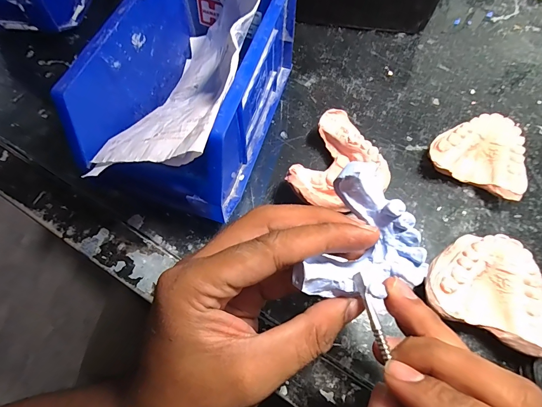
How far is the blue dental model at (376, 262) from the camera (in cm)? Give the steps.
Opposite edges: (371, 163), (309, 295)
Physical size ≈ 6.8 cm
Size in pixels = √((371 - 309)² + (295 - 163)²) = 146 px
Focal length ≈ 320 px
Depth = focal length × physical size / size in pixels = 320 × 6.8 / 146 = 14.9 cm
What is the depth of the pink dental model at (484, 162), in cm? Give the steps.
Opposite edges: (429, 157), (525, 157)
Physical size ≈ 7.3 cm
Size in pixels = 525 - 429 = 96 px
Depth = focal length × physical size / size in pixels = 320 × 7.3 / 96 = 24.3 cm
